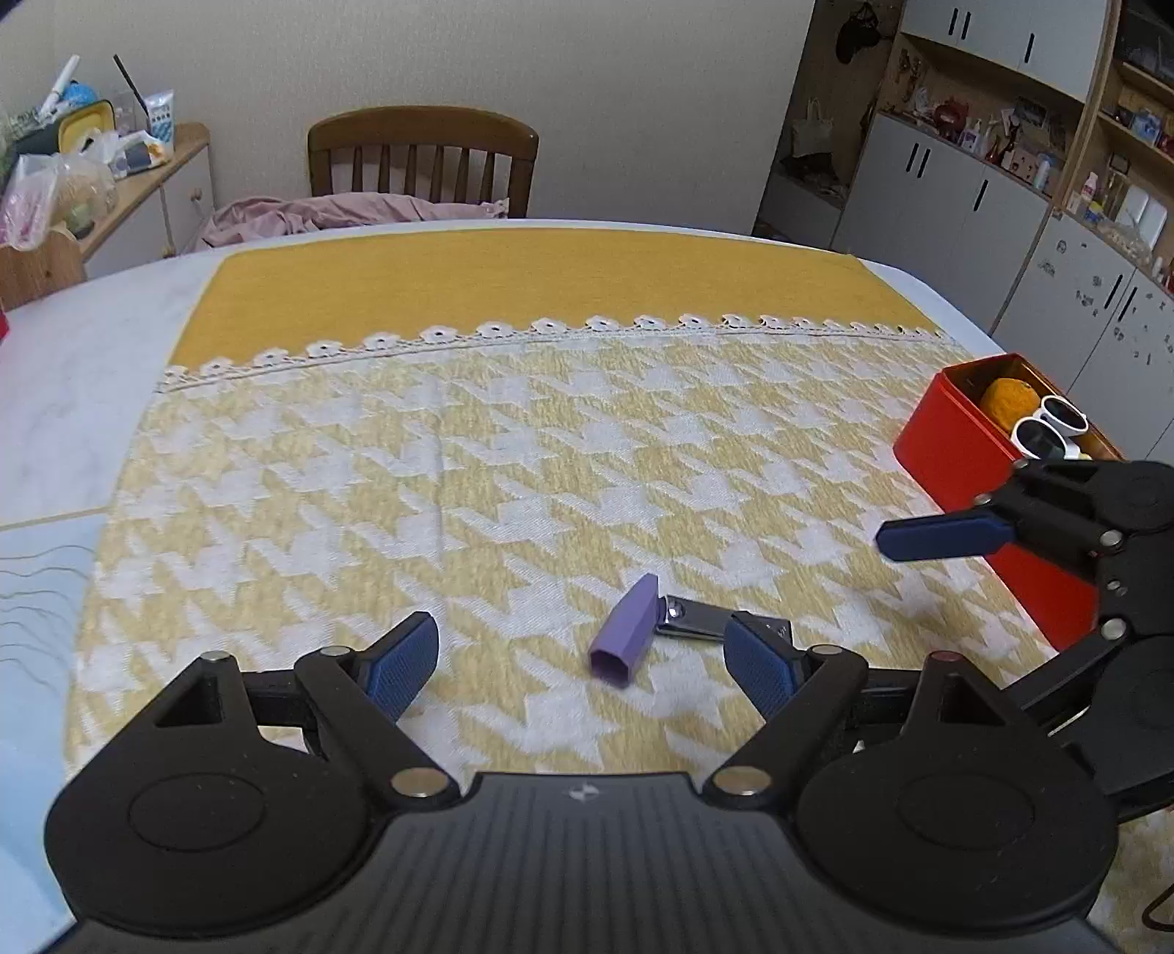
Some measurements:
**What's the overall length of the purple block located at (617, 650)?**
1.7 inches

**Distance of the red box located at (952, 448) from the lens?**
10.6 inches

